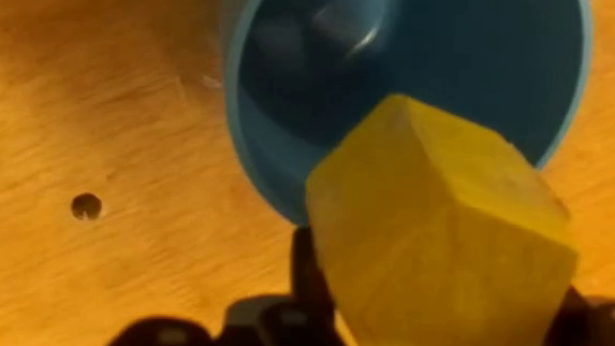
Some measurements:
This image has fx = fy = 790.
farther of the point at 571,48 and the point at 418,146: The point at 571,48.
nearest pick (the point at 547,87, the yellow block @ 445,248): The yellow block @ 445,248.
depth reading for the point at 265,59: 24 centimetres.
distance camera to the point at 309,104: 24 centimetres.
